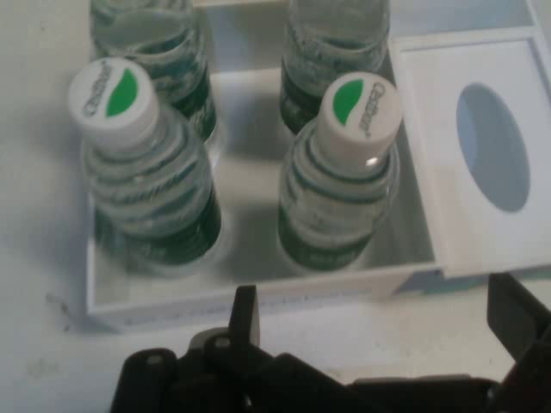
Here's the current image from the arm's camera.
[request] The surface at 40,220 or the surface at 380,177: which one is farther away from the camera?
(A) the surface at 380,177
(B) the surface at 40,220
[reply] B
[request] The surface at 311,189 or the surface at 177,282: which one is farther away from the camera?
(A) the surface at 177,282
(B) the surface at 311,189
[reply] A
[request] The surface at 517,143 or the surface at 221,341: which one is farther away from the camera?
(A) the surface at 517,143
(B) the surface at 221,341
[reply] A
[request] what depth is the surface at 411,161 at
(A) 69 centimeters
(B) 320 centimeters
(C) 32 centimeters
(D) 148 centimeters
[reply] C
